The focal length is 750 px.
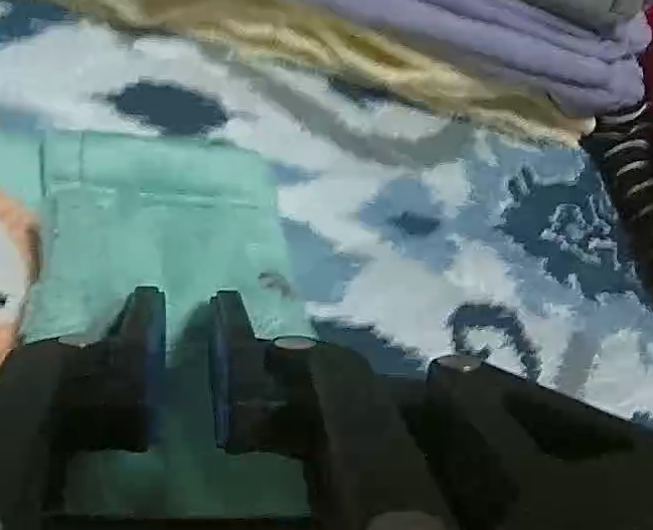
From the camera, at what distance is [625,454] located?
0.076m

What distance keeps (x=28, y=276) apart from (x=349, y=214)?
0.362 feet

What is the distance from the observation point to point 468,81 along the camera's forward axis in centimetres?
28.3

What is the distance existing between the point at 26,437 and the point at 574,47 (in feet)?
0.906

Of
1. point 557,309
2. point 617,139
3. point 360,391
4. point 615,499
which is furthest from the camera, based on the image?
point 617,139

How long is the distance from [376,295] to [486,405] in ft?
0.432

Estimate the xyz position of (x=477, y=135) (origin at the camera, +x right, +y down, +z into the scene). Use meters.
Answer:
(0.065, -0.053, 0.314)

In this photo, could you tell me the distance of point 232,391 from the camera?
0.102 meters

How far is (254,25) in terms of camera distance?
243 millimetres

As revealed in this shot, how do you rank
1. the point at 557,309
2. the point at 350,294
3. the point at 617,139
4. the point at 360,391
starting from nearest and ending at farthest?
the point at 360,391 → the point at 350,294 → the point at 557,309 → the point at 617,139

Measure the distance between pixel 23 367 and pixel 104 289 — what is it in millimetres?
53

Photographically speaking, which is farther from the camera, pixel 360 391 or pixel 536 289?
pixel 536 289

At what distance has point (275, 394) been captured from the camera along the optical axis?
10.2cm

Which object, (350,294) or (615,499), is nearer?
(615,499)

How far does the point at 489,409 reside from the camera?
89 mm

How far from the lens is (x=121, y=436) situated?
0.327 ft

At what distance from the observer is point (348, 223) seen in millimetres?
232

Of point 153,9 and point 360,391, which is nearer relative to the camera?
point 360,391

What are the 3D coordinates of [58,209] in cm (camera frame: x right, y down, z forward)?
(-5.9, -1.1, 15.8)

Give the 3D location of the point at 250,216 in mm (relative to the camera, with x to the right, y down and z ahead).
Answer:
(-18, -11, 178)

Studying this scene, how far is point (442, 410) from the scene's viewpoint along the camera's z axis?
0.094 m

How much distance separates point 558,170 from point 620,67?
56mm

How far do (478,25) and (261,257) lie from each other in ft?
0.472
